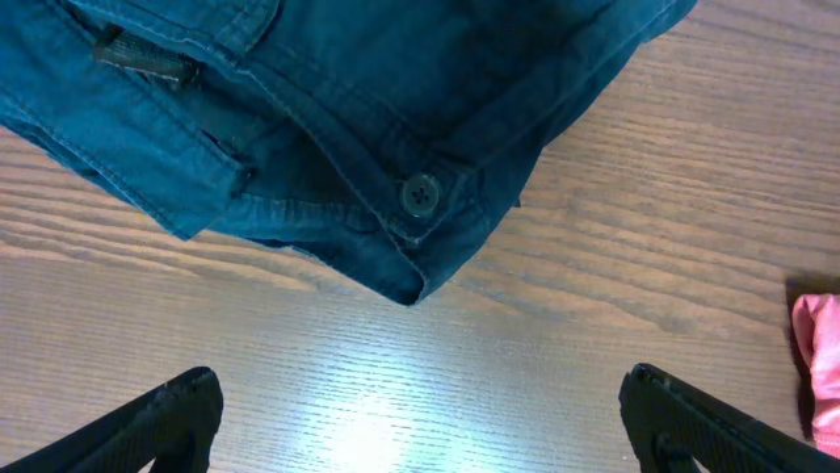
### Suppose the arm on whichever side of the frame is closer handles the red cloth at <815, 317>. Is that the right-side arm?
Yes

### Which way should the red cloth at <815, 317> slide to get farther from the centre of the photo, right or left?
Right

